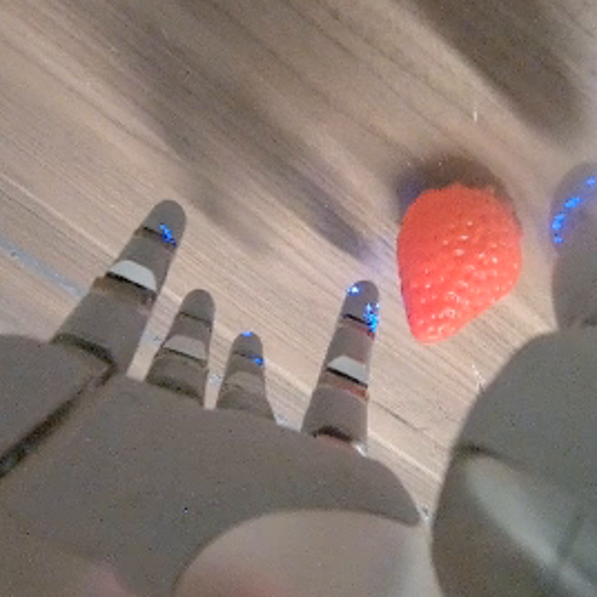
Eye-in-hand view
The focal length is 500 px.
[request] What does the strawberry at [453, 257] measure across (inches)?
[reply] 1.4 in
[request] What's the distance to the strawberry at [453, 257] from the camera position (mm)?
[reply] 144 mm
